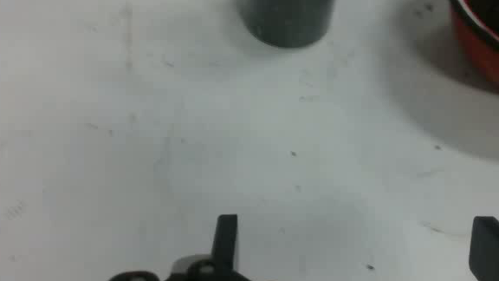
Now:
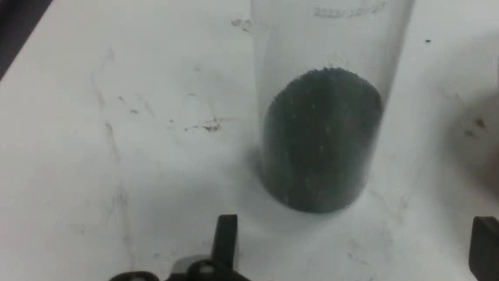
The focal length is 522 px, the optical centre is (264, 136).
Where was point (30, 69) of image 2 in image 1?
out of view
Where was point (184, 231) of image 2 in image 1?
[175, 43]
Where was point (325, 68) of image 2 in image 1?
out of view
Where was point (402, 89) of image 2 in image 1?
out of view
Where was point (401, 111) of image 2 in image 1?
out of view
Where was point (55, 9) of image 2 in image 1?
out of view
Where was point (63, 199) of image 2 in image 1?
[81, 5]
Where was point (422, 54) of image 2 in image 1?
out of view
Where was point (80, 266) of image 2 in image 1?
[89, 53]
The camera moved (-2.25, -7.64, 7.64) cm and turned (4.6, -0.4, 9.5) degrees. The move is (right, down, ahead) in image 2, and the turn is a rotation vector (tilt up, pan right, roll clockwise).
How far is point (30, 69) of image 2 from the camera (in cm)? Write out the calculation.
Match in image 1: out of view, so can't triangulate
Estimated depth ≈ 36.7 cm
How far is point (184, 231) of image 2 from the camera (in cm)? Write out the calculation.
Match in image 1: (175, 43)
Lens distortion: small
With the camera's turn undone = (175, 43) rotated by (-4.6, 0.4, -9.5) degrees = (169, 101)
Shift in y = 101 - 231 = -130 px
Pixels from centre = 101 - 136 = -35 px
Depth = (focal length · move down - pixels from centre · move ahead) / shift = (522 · (-7.64) - (-35) · 7.64) / (-130) = (-3988.08 - (-267.4)) / (-130) = -3720.68 / (-130) = 28.6 cm
